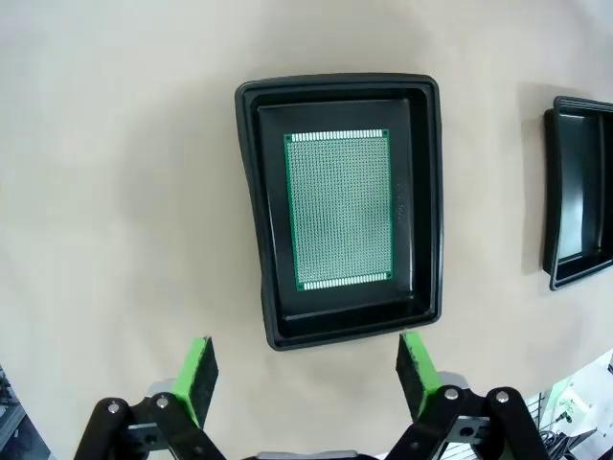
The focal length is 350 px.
Q1. Along the viewing direction, how far away is the surface at (273, 32)? Give it in m.
A1. The surface at (273, 32) sits about 0.223 m away.

Q2. The surface at (114, 65) — depth? Give it in m.
A2. It's about 0.209 m away.

Q3. Please compute the straight-line distance between the surface at (273, 32) and the surface at (114, 65). Give it in m.
A3. Around 0.122 m, point to point.

Q4. what depth is the surface at (453, 396) at
Give it in m.
A4. It's about 0.095 m away.

